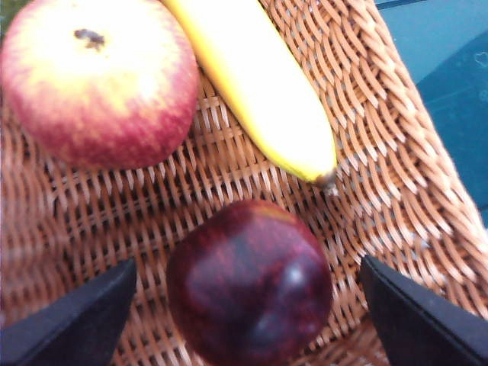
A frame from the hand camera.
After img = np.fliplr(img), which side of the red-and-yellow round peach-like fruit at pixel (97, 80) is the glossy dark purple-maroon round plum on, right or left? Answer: left
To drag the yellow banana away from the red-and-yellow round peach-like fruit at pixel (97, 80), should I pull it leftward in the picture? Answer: no
